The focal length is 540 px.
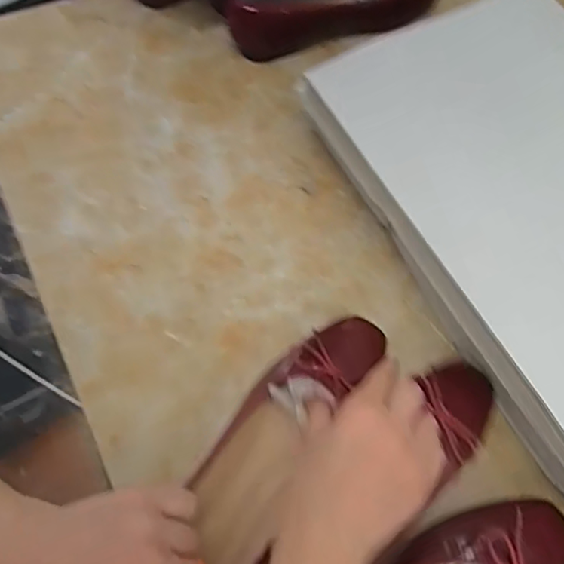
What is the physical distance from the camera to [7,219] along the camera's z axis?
507 mm

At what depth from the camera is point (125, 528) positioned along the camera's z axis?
12.50 inches

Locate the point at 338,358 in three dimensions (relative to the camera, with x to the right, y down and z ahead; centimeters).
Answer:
(4.5, 5.7, 41.8)

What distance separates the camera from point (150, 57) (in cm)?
56.5

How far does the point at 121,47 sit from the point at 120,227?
21.0 centimetres

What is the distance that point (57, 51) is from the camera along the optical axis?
570 mm

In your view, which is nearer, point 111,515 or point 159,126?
point 111,515

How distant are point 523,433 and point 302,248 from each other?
0.781 feet

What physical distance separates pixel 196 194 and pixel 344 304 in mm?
172

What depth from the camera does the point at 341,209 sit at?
0.50 meters

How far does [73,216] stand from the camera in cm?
49.9

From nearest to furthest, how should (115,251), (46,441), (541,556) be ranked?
(541,556) → (46,441) → (115,251)

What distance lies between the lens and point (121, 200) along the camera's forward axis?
0.51 meters

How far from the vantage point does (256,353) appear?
0.46 meters

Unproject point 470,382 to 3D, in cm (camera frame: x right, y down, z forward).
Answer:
(14.7, 7.7, 40.8)

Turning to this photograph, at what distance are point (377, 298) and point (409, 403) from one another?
12.1 cm

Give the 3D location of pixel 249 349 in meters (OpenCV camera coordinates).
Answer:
(-0.024, 0.053, 0.456)

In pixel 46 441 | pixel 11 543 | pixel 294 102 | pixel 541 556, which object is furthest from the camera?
pixel 294 102

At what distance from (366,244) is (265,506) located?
0.23 meters

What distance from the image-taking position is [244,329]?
0.46 metres

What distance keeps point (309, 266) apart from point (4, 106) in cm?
32.9

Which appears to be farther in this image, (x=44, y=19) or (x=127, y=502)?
(x=44, y=19)

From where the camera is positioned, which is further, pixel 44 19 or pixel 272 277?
pixel 44 19
